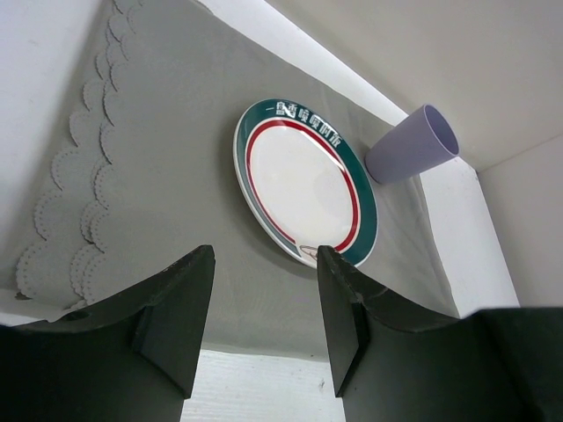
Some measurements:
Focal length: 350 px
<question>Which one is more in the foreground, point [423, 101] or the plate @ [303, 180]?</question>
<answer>the plate @ [303, 180]</answer>
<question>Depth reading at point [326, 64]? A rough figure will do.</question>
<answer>0.55 m</answer>
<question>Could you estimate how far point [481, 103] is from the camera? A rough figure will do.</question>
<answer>0.68 m</answer>
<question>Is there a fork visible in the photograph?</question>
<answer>No</answer>
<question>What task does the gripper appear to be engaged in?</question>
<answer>The open gripper appears to be positioned to handle tableware, though the exact task is unclear.</answer>
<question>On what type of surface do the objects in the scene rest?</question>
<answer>A grey cloth on a white surface</answer>
